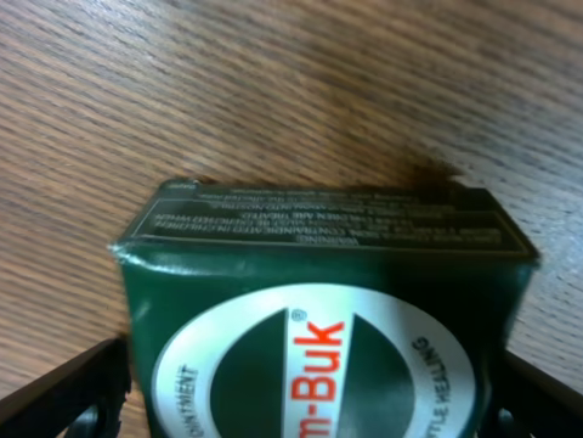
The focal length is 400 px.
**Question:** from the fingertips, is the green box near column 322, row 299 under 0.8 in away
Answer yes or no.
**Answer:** no

